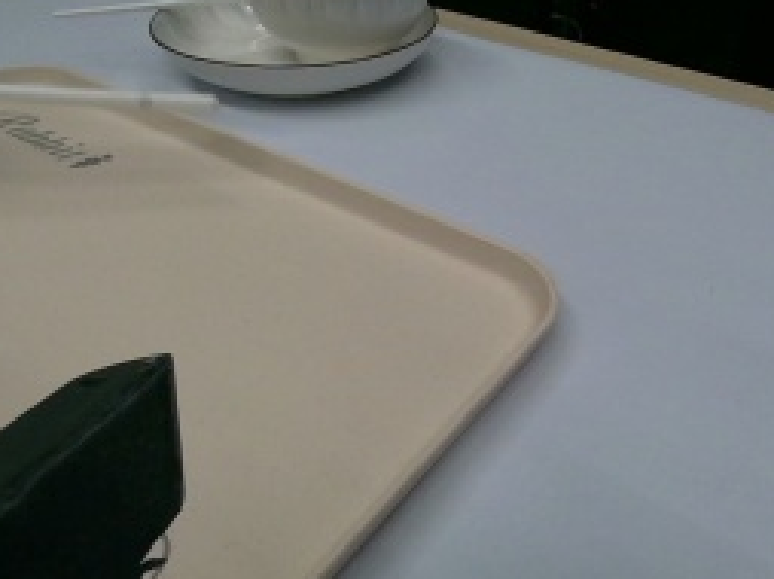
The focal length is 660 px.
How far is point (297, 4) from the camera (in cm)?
36.3
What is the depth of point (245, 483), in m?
0.19
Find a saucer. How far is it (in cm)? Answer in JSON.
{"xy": [214, 38], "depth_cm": 42.8}
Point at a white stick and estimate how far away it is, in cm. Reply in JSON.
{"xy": [35, 92], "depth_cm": 33.3}
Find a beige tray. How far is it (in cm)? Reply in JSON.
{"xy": [35, 242], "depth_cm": 28.1}
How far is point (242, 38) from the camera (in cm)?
43.4
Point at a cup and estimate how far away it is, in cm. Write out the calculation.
Pixel: (339, 7)
Opposite edges: (251, 7), (425, 7)
Span in the image = 425 - 251 = 174 px
Physical span ≈ 10.1 cm
Depth = focal length × physical span / span in the image = 660 × 10.1 / 174 = 38.3 cm
